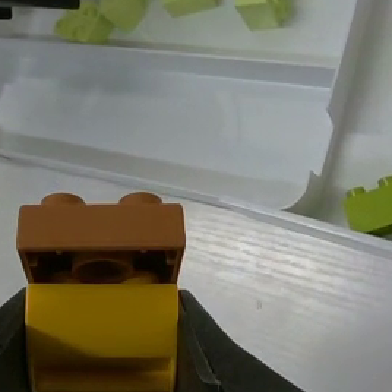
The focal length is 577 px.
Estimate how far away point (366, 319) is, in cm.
30.1
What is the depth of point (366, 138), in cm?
31.2
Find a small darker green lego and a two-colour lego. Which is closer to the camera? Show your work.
Small darker green lego: at (379, 206), depth: about 27.5 cm
Two-colour lego: at (98, 248), depth: about 10.8 cm
Comparison: 10.8 < 27.5
Answer: two-colour lego
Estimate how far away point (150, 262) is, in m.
0.119
